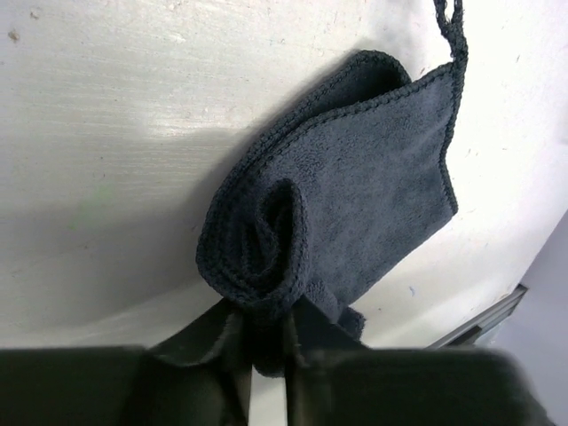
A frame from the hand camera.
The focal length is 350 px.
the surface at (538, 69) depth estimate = 10 in
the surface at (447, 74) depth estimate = 6 in
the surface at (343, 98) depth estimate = 6 in
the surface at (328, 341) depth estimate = 3 in
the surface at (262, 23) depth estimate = 4 in
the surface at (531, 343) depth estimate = 28 in
